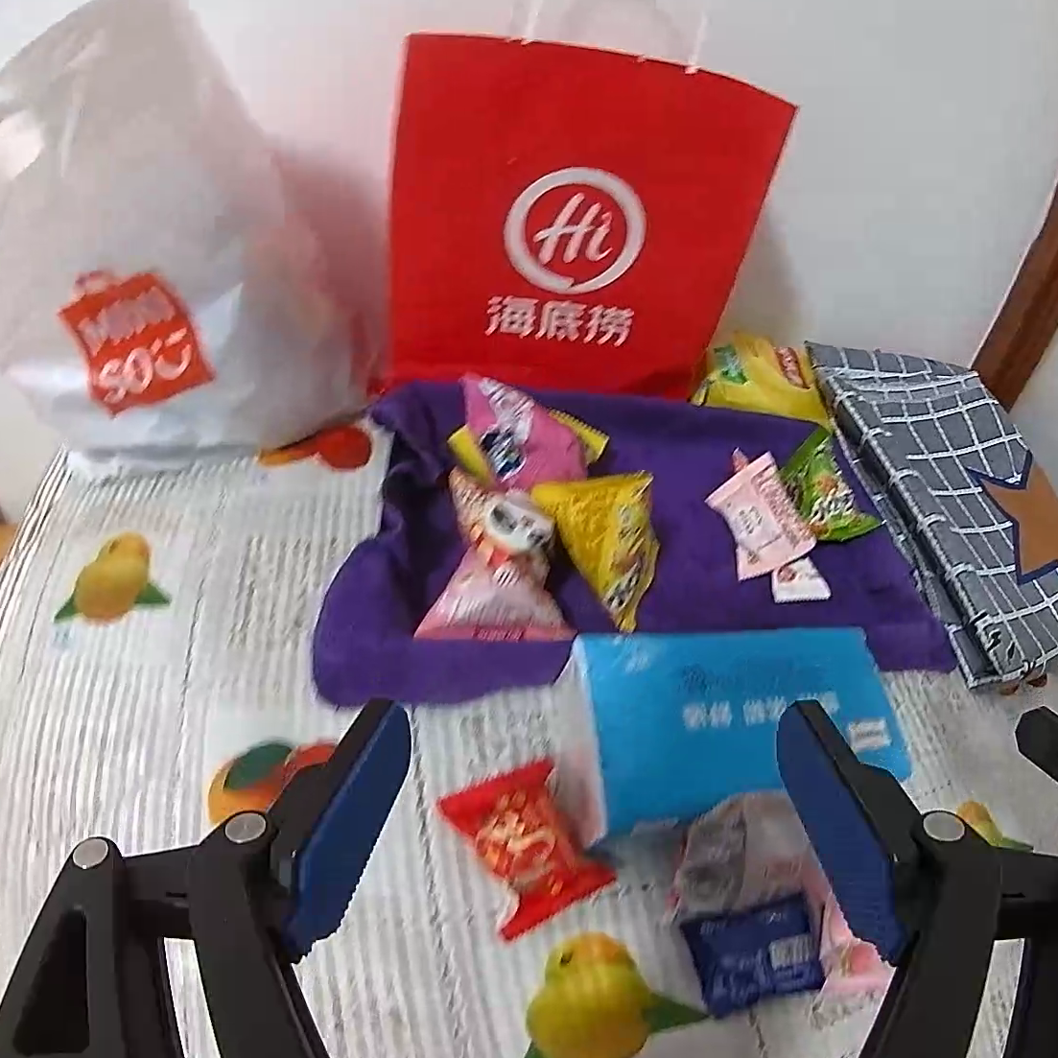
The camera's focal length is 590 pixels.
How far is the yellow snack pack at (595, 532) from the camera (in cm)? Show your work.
Actual size ≈ 6.8 cm
Edge pixels: (590, 480), (604, 607)
Size in pixels = √((604 - 590)² + (607 - 480)²) = 128 px
Distance from the camera = focal length · actual size / size in pixels = 590 · 6.8 / 128 = 31.3 cm
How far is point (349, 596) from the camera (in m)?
0.263
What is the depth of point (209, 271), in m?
0.236
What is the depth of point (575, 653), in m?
0.253
